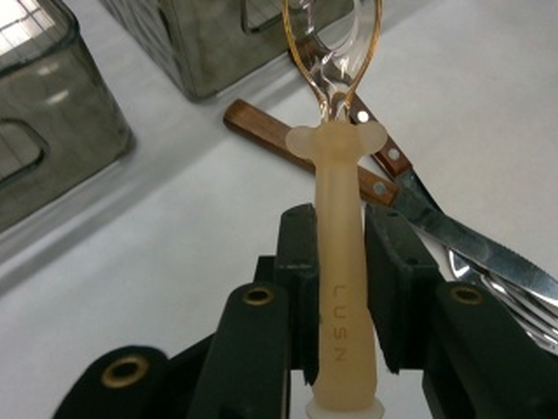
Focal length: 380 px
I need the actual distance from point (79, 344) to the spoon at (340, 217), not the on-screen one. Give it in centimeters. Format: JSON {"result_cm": 14.1}
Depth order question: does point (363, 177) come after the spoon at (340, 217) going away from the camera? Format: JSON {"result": true}
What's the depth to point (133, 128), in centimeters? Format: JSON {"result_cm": 20.5}
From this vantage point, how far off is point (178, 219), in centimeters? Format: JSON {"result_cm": 18.9}
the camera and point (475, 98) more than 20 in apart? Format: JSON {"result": false}
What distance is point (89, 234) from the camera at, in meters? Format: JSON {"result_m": 0.185}
